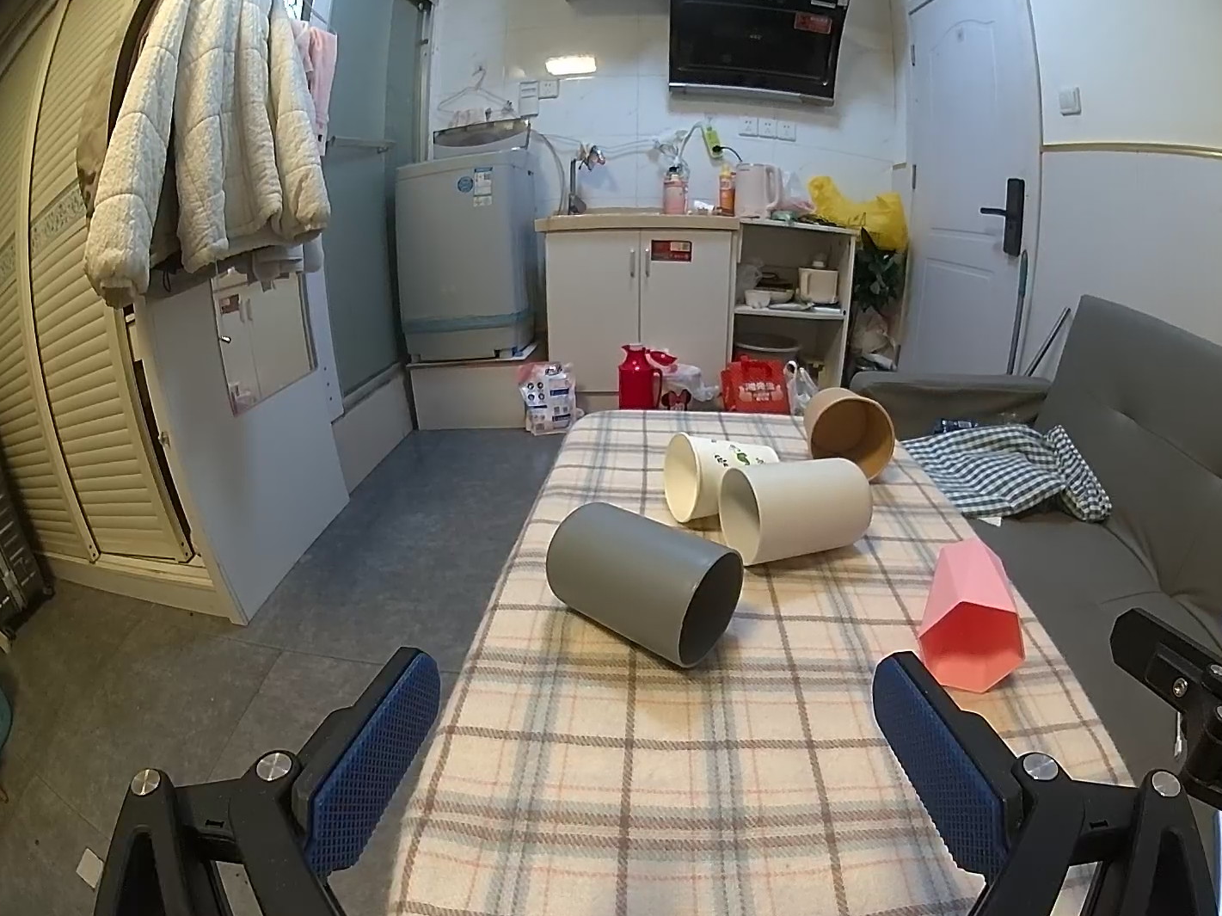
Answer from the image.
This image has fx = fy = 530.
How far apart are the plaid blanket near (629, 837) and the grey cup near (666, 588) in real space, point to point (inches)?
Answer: 5.0
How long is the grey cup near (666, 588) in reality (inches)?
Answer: 4.7
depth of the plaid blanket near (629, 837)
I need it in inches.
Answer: 7.9
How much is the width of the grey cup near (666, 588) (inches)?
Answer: 2.6
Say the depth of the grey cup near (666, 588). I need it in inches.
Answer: 10.6
